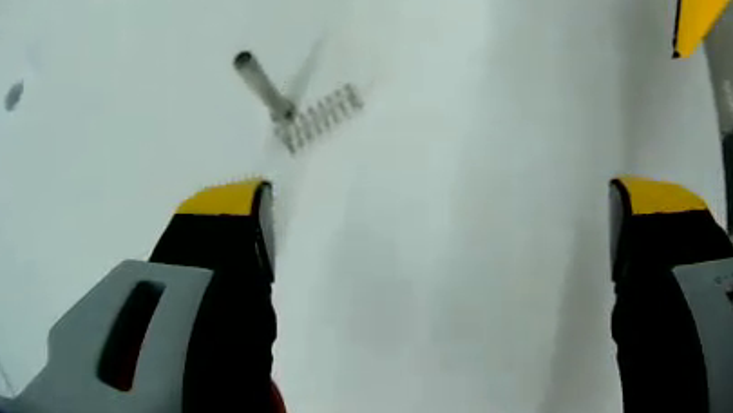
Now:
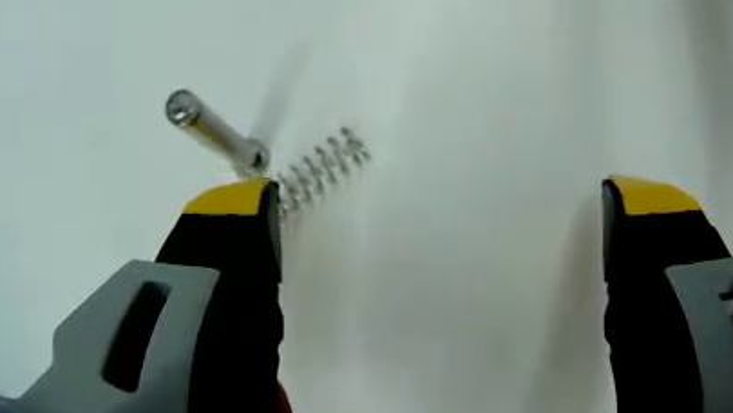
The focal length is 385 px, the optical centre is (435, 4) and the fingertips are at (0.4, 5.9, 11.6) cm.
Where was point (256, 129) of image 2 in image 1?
[287, 92]
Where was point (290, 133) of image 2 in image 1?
[312, 94]
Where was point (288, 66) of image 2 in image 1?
[313, 50]
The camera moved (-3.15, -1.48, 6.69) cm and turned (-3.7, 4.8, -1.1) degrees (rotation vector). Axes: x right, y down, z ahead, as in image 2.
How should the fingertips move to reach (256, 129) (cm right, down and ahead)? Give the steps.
Match in image 1: (287, 92)
Lens distortion: too large to triangulate
Estimated depth: about 14.1 cm
Right of the camera: about -7.4 cm
Down from the camera: about 5.2 cm
From the fingertips = (right, down, depth) - fingertips = (-7.4, 5.2, 14.1) - (0.4, 5.9, 11.6) = (-7.8, -0.7, 2.5) cm
Between the fingers? no
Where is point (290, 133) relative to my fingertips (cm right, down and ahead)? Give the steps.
Match in image 1: (312, 94)
Lens distortion: too large to triangulate
Estimated depth: about 14.1 cm
Right of the camera: about -5.8 cm
Down from the camera: about 5.2 cm
From the fingertips = (right, down, depth) - fingertips = (-5.8, 5.2, 14.1) - (0.4, 5.9, 11.6) = (-6.2, -0.7, 2.5) cm
Between the fingers? no
